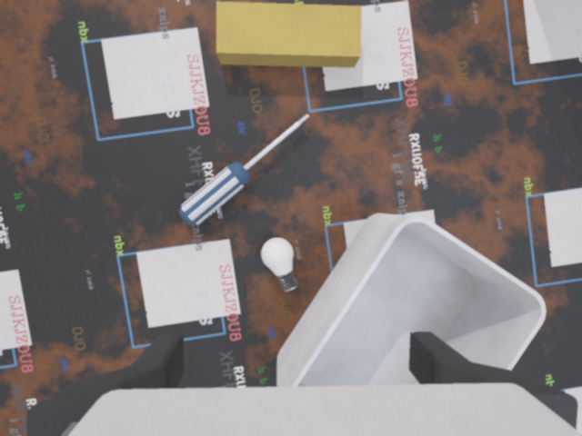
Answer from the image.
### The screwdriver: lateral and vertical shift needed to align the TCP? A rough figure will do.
left by 4 cm; up by 6 cm

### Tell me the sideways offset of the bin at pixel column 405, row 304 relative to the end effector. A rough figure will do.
right by 10 cm

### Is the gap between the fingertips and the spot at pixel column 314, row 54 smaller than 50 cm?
yep

